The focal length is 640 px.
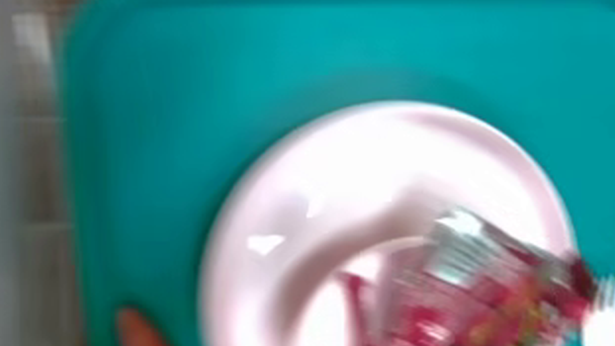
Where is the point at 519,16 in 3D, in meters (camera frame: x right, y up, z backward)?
(0.107, 0.078, -0.322)

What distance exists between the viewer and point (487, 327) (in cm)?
27.5

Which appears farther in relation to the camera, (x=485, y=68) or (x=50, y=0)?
(x=485, y=68)

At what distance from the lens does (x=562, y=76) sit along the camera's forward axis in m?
0.33

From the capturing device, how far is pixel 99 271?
294mm

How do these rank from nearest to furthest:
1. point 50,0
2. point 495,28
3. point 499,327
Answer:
point 499,327, point 50,0, point 495,28

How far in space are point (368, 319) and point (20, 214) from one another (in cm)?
16.1

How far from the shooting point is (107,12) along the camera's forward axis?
0.29 m

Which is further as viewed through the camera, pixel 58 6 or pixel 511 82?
pixel 511 82

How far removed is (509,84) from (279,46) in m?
0.12

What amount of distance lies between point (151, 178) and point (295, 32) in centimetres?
9.4

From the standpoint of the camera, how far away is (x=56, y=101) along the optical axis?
293mm

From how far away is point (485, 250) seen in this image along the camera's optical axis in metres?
0.26

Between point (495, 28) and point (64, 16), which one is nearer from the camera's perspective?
point (64, 16)

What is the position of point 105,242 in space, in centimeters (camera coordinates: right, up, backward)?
(-8.9, -3.2, -29.9)

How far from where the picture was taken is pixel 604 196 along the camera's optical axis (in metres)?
0.34

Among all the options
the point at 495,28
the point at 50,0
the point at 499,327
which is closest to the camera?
the point at 499,327

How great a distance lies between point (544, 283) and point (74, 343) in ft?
0.70

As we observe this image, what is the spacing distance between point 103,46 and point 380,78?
12.3 centimetres

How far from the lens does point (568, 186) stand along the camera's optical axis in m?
0.33

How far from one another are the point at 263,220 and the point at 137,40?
0.10 m

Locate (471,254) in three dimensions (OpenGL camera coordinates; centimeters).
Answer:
(6.9, -3.4, -26.3)

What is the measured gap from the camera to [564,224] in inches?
12.22
